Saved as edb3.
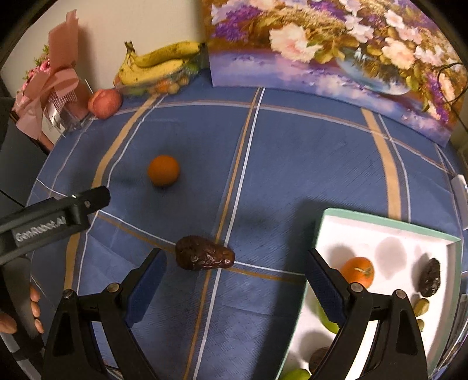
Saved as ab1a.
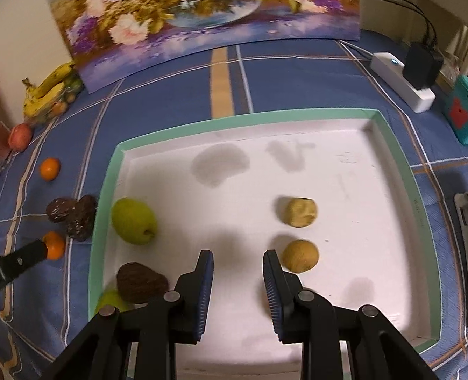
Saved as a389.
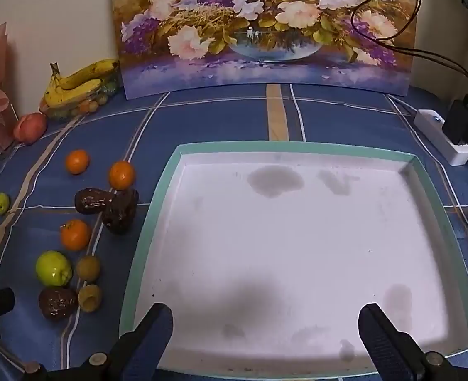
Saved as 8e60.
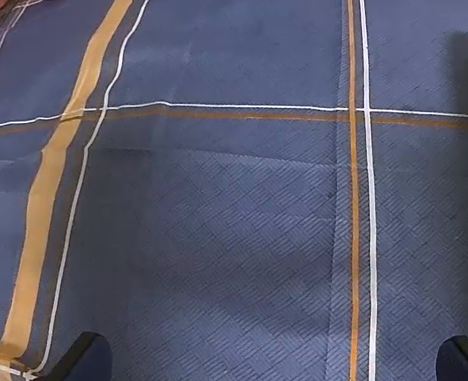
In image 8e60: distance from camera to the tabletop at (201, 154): 253 millimeters
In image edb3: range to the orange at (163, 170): 191 millimeters
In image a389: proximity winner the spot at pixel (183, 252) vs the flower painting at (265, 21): the spot at pixel (183, 252)
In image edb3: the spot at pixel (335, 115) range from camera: 231 millimeters
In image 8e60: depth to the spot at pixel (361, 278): 192 millimeters
